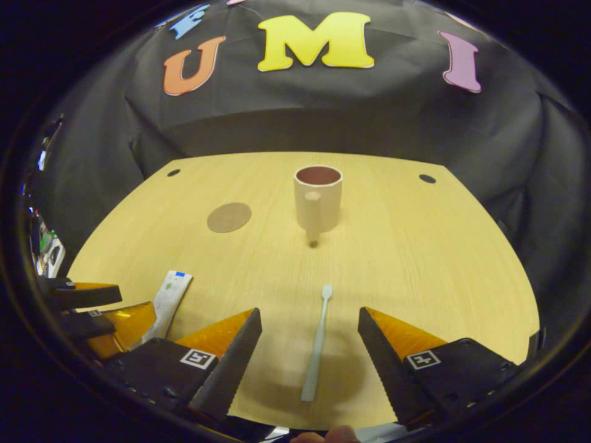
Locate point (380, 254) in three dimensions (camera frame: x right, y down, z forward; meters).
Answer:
(0.130, 0.057, 0.278)

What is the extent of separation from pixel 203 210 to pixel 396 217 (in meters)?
0.401

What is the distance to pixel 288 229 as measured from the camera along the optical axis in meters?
0.336

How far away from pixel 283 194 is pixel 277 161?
0.201 m

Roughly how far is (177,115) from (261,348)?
0.828 m

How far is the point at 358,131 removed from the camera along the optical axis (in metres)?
0.522

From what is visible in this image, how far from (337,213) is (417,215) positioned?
0.574ft

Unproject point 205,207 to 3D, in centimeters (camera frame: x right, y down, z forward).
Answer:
(-20.0, -3.7, 40.7)

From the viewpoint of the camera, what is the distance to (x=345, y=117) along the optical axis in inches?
19.45

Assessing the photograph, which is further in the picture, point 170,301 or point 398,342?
point 170,301

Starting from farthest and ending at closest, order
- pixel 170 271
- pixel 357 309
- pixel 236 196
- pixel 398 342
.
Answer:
pixel 236 196
pixel 170 271
pixel 357 309
pixel 398 342

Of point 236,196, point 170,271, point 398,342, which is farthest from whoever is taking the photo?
point 236,196

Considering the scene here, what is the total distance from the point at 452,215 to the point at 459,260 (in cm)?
14.4

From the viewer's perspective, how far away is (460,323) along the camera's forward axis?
16.1 cm

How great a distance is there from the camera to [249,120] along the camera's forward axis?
552 mm

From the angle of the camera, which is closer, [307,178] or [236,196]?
[307,178]

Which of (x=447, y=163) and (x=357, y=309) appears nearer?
(x=357, y=309)

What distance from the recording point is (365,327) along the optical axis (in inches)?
4.80

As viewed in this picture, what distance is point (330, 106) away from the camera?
0.477 metres

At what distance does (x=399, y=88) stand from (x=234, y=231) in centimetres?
59.9

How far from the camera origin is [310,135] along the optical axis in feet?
1.850

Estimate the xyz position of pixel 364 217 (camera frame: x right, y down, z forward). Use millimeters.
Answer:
(127, -9, 347)

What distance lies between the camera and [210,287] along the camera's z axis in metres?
0.251
